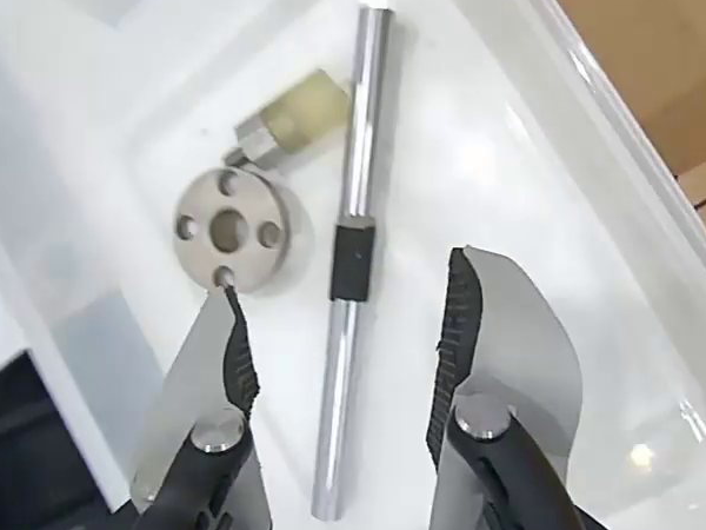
Input: I'm curious how long the small brass fitting at pixel (292, 107) is.
Output: 6 cm
Input: Measure the straight-line distance from the round steel flange at pixel (235, 232) to the long metal rod at pixel (347, 232).
Output: 5 cm
Input: Does the small brass fitting at pixel (292, 107) have a width larger than 1 cm? Write 1 for yes and 0 for no.
Output: 1
